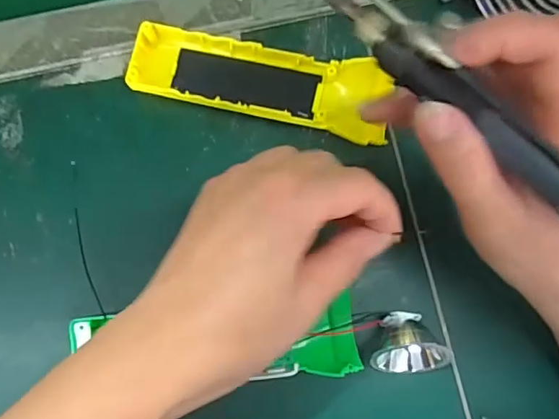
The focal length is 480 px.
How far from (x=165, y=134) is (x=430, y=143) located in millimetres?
169

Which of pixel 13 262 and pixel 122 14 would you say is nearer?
pixel 13 262

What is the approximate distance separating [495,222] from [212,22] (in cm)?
21.5

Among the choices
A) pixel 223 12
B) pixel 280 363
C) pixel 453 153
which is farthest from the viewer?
pixel 223 12

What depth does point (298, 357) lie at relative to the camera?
0.276 meters

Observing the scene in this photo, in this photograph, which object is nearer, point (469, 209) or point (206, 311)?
point (206, 311)

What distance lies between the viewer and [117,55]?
31.0 centimetres

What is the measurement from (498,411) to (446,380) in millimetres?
36

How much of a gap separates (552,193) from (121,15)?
0.271 metres

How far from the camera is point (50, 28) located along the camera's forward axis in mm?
308

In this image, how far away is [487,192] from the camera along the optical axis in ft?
0.673

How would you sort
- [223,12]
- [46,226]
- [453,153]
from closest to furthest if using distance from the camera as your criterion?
[453,153] → [46,226] → [223,12]

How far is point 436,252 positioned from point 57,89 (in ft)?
0.861

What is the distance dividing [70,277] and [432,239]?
22.5 cm

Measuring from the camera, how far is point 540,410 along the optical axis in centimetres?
29.2

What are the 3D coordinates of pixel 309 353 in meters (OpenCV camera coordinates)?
(0.018, 0.086, 0.279)

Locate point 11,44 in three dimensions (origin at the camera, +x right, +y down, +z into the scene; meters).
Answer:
(-0.174, -0.107, 0.304)

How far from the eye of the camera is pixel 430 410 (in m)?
0.285

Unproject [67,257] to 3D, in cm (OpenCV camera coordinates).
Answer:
(-13.1, 2.9, 28.4)

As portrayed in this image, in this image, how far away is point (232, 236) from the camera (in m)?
0.177

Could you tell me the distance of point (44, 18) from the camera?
0.310 meters

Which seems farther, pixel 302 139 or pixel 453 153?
pixel 302 139

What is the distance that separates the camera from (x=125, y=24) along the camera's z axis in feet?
1.035
